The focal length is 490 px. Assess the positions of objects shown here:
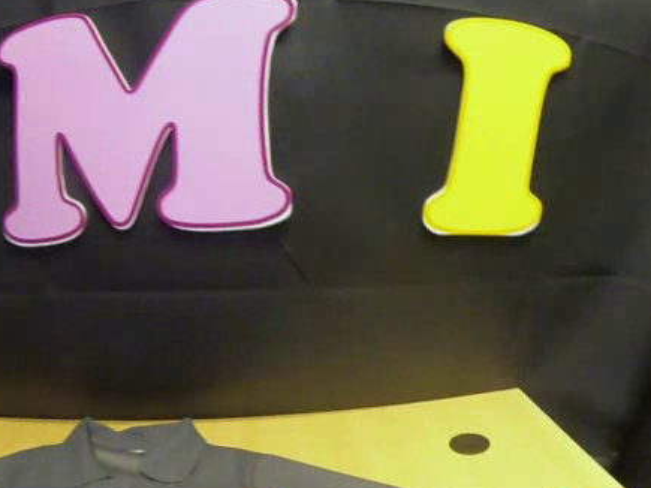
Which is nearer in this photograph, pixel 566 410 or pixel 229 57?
pixel 229 57

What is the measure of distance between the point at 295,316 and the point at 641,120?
60.5cm

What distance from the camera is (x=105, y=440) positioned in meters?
0.592

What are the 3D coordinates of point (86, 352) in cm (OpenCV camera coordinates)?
(-34.6, 15.9, 60.8)

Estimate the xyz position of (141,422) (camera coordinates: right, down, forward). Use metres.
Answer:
(-0.291, 0.293, 0.649)

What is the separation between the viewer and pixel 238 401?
0.656m

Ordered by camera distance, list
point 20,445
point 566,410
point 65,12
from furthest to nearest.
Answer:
point 566,410, point 20,445, point 65,12

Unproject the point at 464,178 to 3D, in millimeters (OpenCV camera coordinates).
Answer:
(172, -96, 587)

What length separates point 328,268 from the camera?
599 millimetres

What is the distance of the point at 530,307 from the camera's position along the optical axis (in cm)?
65.4

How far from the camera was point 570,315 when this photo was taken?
667 millimetres

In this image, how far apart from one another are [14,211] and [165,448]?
0.402m

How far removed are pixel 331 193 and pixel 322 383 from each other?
30.4 cm

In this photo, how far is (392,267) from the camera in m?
0.610

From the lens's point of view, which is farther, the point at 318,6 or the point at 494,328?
the point at 494,328

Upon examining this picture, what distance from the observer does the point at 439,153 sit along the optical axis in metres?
0.575

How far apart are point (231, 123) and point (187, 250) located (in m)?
0.176

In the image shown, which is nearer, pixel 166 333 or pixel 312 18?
pixel 312 18

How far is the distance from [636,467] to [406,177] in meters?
0.730

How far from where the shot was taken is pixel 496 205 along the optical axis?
23.63 inches

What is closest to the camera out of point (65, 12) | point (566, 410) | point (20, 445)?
point (65, 12)

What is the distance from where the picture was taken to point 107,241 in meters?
0.554

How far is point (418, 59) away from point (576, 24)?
254 millimetres
